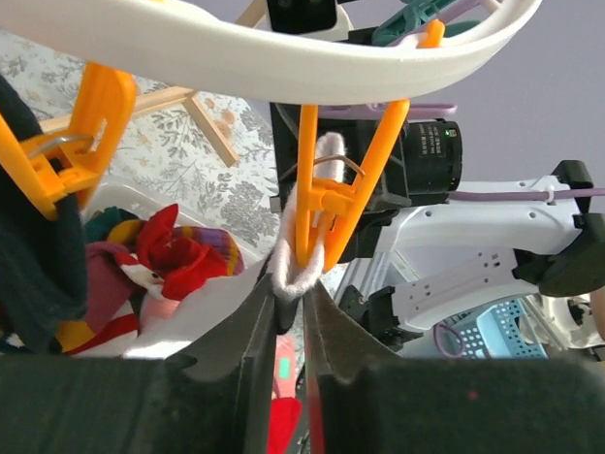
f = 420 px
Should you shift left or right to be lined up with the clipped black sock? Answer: left
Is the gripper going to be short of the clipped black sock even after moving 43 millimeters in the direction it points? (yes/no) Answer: no
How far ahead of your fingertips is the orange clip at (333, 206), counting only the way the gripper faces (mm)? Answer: 6 millimeters
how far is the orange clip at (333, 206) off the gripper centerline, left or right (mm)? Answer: right by 13 millimeters
